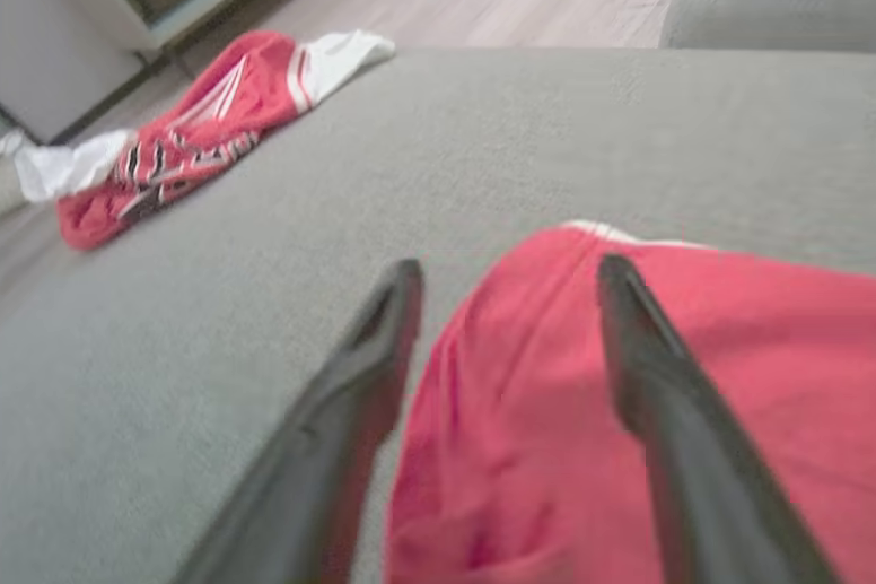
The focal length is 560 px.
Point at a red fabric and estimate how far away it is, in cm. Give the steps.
Pixel: (237, 103)
Edges: (77, 248), (297, 49)
Apparent size = √((297 − 77)² + (248 − 49)²) = 297 px
True size ≈ 24.5 cm
Depth = focal length × true size / apparent size = 560 × 24.5 / 297 = 46.2 cm
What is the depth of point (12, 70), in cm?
179.3
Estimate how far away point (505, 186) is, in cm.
29.2
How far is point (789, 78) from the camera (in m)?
0.282
